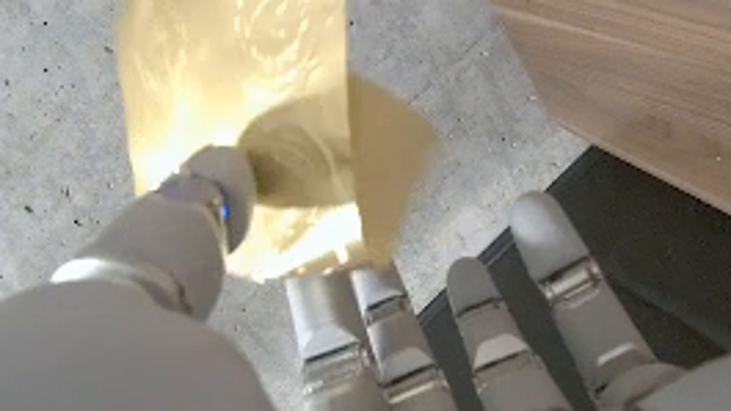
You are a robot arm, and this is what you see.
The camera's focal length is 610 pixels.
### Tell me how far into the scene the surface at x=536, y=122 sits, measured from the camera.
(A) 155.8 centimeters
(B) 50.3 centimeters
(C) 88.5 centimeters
C

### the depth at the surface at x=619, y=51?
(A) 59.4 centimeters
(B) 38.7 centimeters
A

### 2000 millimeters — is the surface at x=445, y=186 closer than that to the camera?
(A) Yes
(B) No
A

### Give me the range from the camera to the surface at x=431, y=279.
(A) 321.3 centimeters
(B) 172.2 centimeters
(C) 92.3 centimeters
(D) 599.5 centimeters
C

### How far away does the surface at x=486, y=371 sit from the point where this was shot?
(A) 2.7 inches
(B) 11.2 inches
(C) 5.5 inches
C

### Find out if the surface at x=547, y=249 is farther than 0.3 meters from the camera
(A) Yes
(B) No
B

